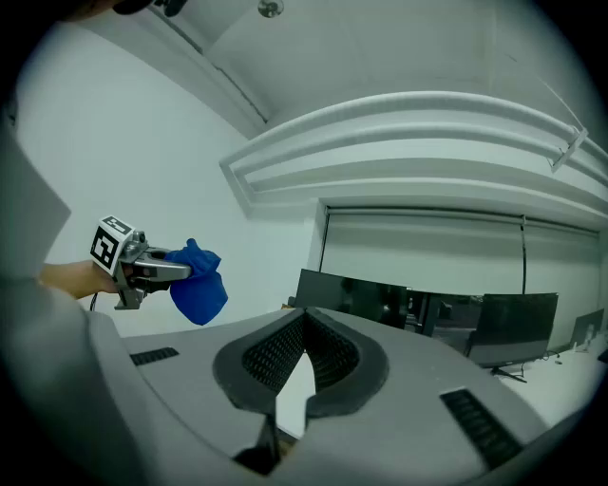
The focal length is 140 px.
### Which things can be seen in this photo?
There are dark monitors, a blue item held in a gripper, a cube with a black-and-white marker, a hand or arm, window blinds and a pale wall.

### am i right that the spot at (309, 142) is further from camera than the wide dark monitor seen at (347, 296)
True or false?
True.

### I want to know how far the blue cloth seen at (201, 290) is from the camera.
0.220 m.

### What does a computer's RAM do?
It temporarily holds the data and programs that the computer is currently using.

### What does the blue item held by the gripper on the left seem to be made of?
It seems to be made of fabric.

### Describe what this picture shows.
A wide fisheye view over a gripper's jaws shows a pale room where another gripper, on the left, holds up something blue, with dark screens on the right.

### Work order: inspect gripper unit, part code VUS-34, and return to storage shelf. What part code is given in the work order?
VUS-34

